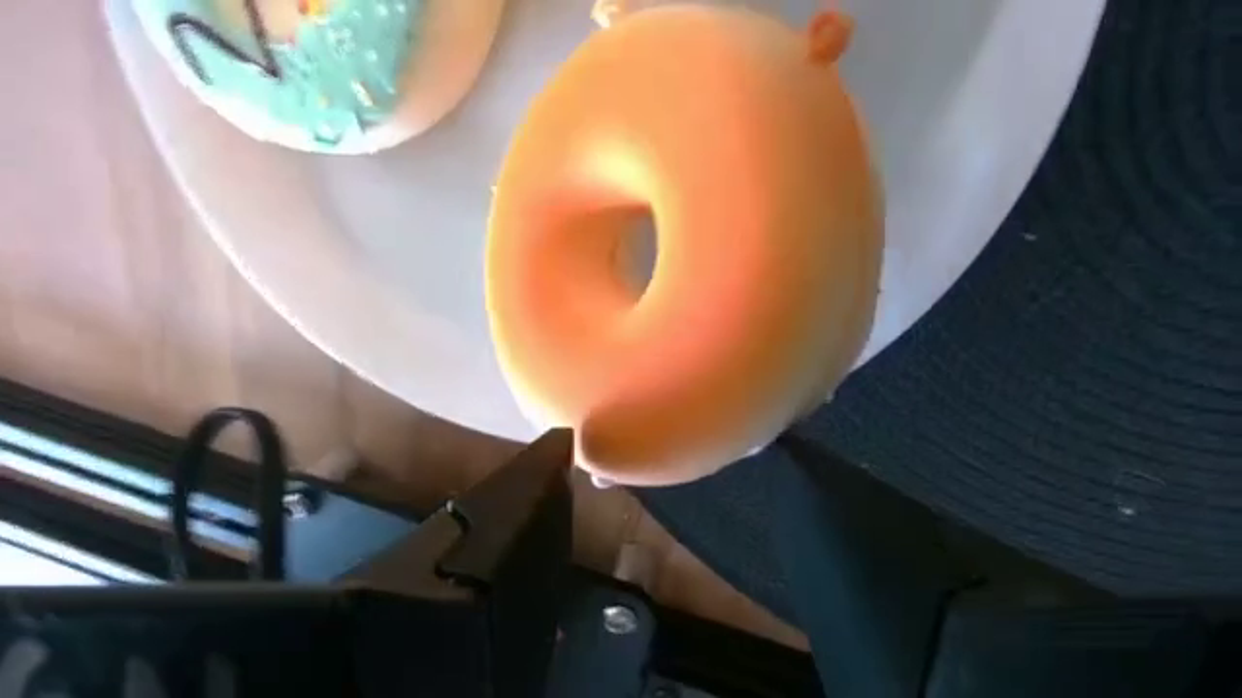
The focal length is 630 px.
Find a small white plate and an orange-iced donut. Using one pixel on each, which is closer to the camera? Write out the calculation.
Small white plate: pixel (346, 233), depth ≈ 18.3 cm
Orange-iced donut: pixel (691, 128), depth ≈ 9.8 cm
Depths: 9.8 < 18.3
Closer to the camera: orange-iced donut
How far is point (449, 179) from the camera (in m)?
0.17
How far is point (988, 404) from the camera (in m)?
0.16
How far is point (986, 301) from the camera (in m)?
0.15
